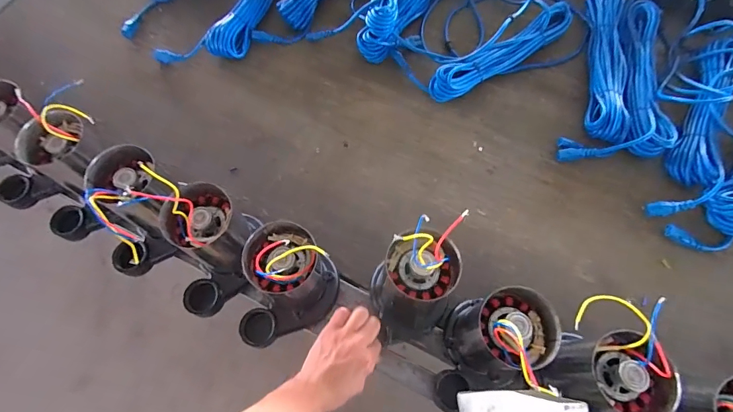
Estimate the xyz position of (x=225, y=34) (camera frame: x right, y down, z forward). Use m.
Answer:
(-0.293, -0.358, 0.802)

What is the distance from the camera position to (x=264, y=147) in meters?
0.74

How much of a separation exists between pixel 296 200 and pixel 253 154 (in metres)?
0.13

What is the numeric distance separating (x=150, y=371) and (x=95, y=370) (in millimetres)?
257

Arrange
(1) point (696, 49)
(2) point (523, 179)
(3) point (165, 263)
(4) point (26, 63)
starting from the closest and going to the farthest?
1. (2) point (523, 179)
2. (1) point (696, 49)
3. (4) point (26, 63)
4. (3) point (165, 263)

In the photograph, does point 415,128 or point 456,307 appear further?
point 415,128

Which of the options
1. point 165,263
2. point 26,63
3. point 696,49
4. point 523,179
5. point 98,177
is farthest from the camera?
point 165,263

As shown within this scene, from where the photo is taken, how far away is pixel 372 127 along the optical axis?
73.6cm

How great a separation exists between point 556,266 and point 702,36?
59.4 cm

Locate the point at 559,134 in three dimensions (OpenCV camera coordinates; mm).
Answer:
(363, -135, 735)

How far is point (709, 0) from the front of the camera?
81.7 centimetres

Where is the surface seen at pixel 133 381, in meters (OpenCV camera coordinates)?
(-1.006, 0.757, 1.670)

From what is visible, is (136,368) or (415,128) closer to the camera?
(415,128)

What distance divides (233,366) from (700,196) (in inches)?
64.09

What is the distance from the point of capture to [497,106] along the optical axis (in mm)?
771

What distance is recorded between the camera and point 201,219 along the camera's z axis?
519 mm

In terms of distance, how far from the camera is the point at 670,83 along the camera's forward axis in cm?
76.7

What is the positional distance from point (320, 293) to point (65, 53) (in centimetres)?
93.6

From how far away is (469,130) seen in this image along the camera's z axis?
740 mm

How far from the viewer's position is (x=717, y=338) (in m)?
0.62

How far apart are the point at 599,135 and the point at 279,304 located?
639 millimetres

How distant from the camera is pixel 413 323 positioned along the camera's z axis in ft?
1.89

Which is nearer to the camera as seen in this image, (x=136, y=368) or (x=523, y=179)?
(x=523, y=179)
